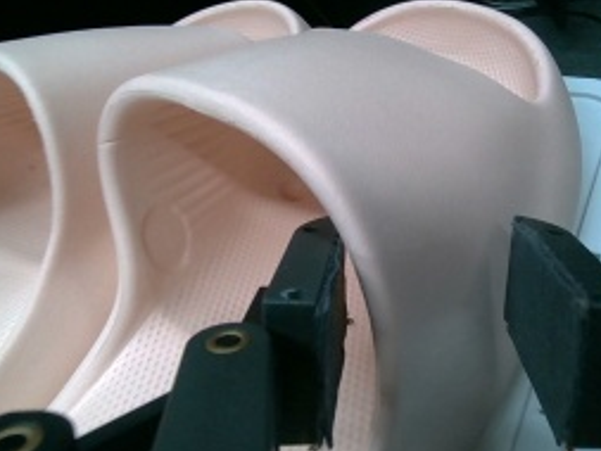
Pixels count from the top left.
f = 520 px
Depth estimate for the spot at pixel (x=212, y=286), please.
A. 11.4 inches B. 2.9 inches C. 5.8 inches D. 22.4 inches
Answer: C.
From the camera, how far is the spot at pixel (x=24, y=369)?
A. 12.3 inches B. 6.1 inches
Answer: B.
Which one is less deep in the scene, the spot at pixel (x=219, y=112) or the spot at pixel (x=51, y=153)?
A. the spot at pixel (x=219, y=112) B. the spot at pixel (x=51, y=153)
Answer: A.
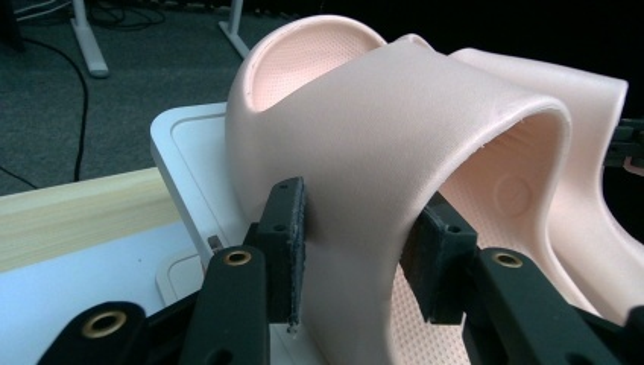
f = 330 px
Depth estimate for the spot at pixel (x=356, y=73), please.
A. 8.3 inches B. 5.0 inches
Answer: B.
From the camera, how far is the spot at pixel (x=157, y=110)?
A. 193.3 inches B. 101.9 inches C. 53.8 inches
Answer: C.
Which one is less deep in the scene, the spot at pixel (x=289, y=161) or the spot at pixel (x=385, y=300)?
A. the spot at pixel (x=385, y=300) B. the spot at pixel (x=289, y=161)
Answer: A.
